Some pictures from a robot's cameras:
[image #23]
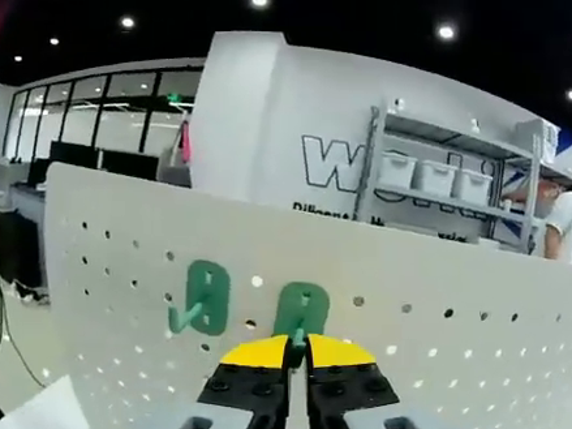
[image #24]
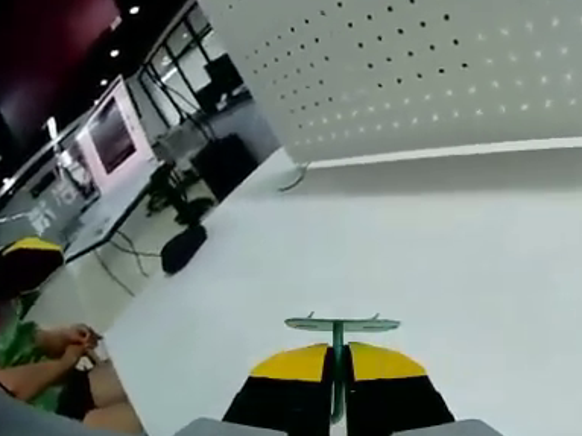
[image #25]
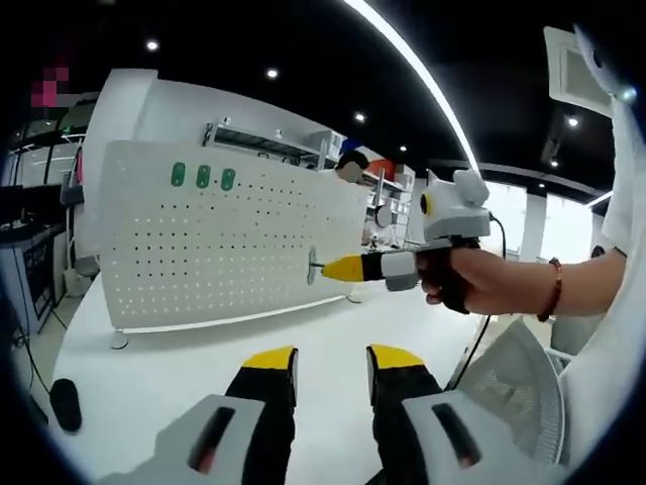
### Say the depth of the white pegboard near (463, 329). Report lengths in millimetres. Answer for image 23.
about 121 mm

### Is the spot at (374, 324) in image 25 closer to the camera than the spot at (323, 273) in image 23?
no

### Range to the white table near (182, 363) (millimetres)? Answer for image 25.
about 263 mm

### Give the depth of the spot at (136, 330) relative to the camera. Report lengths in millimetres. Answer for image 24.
about 413 mm

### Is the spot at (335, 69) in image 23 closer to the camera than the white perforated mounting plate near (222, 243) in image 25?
no

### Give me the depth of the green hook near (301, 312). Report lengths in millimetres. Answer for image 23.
about 133 mm

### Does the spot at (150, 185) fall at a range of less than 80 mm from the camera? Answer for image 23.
no

